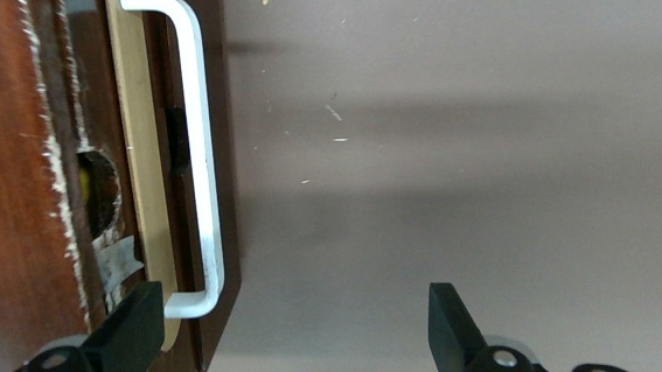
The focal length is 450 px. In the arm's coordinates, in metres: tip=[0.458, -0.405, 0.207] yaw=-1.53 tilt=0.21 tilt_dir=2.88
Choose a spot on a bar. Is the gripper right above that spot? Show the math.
Bar: pixel (200, 176)
Spot straight below the gripper: (328, 124)
Offset right in the image ≈ -0.054 m
Offset up in the image ≈ 0.020 m (as if seen from straight overhead; perspective puts the point's pixel below the landing spot)
Image right, in the arm's axes = (cos(yaw), sin(yaw)) = (cos(-1.53), sin(-1.53)) = (0.041, -0.999)
Image up, in the arm's axes = (-sin(yaw), cos(yaw)) = (0.999, 0.041)
Move = offset right × image right + offset up × image up = -0.054 × (0.041, -0.999) + 0.020 × (0.999, 0.041) = (0.018, 0.055) m
Target = tip + move = (0.458, -0.405) + (0.018, 0.055) = (0.476, -0.350) m
Distance to move = √(0.018² + 0.055²) = 0.058 m
Lined up (within 0.02 m)? 0.058 ≥ 0.02, so no
